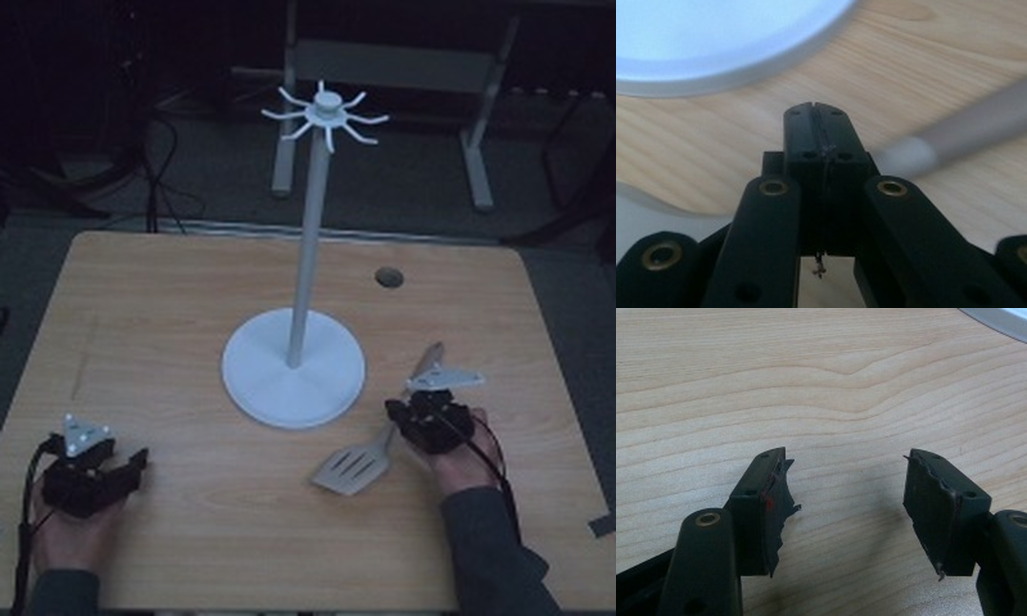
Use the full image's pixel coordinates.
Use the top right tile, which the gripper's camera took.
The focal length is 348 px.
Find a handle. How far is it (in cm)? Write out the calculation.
Pixel: (1014, 113)
Opposite edges: (992, 95), (1010, 139)
Apparent span = √((1010 - 992)² + (139 - 95)²) = 48 px
True span ≈ 2.1 cm
Depth = focal length × true span / apparent span = 348 × 2.1 / 48 = 15.2 cm
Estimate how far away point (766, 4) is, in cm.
17.2
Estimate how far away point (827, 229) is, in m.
0.080
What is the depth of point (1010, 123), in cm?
14.5
